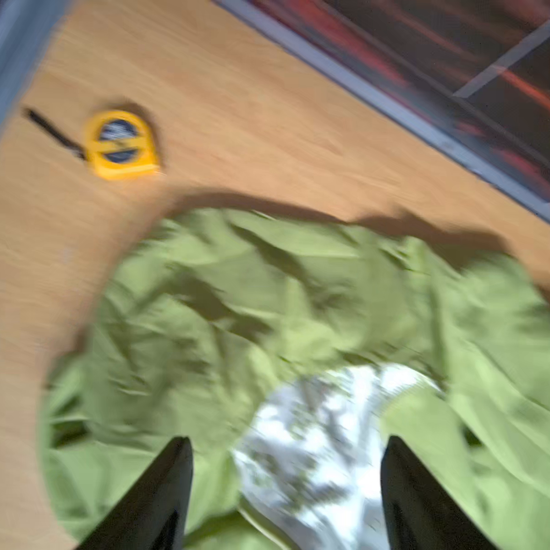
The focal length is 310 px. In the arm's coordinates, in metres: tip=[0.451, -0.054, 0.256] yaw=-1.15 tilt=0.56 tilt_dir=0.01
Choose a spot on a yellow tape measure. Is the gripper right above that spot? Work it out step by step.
Yellow tape measure: pixel (118, 151)
Going straight down, the gripper lands at: (228, 350)
Offset right in the picture ≈ -0.102 m
Offset up in the picture ≈ 0.176 m
Picture right, in the arm's axes = (cos(yaw), sin(yaw)) = (cos(-1.15), sin(-1.15)) = (0.408, -0.913)
Picture up, in the arm's axes = (-sin(yaw), cos(yaw)) = (0.913, 0.408)
Move = offset right * picture right + offset up * picture up = -0.102 * (0.408, -0.913) + 0.176 * (0.913, 0.408) = (0.119, 0.165) m
Goal = tip + move = (0.451, -0.054) + (0.119, 0.165) = (0.570, 0.111) m
Distance to move = sqrt(0.119^2 + 0.165^2) = 0.203 m
Lined up (within 0.02 m)? 0.203 >= 0.02, so no
